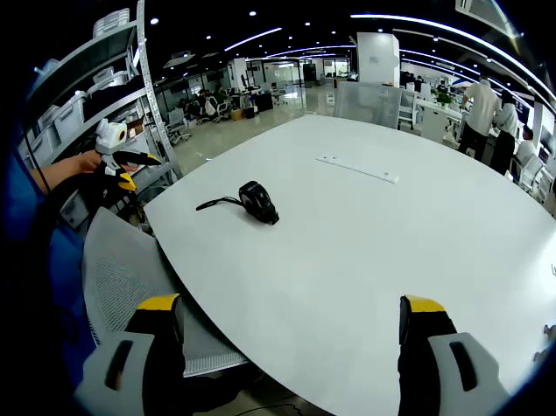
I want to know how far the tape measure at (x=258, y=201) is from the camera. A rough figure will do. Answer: 16 in
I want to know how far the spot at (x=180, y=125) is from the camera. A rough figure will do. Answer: 170 in
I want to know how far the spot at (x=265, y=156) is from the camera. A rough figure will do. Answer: 29 in
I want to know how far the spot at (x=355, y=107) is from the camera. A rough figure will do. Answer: 40 in
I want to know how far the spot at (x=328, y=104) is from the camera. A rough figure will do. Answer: 175 in
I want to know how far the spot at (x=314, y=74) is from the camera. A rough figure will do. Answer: 214 in
